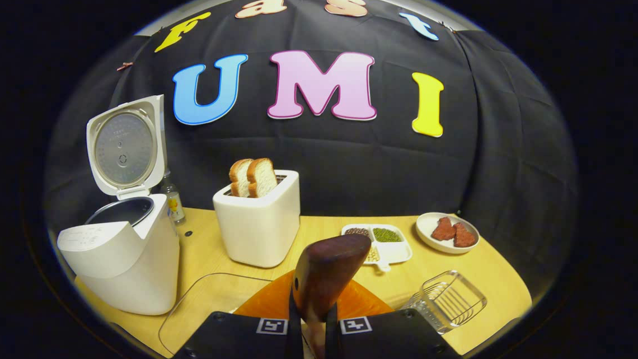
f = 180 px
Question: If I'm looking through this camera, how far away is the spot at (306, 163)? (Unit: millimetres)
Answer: 591 mm

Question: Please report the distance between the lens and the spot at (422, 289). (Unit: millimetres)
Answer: 145 mm

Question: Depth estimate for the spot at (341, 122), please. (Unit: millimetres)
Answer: 564 mm

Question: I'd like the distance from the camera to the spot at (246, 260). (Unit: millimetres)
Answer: 293 mm

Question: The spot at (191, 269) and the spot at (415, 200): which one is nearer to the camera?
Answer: the spot at (191, 269)

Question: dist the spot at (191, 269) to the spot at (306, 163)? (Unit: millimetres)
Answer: 480 mm

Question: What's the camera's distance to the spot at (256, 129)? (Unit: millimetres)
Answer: 543 mm

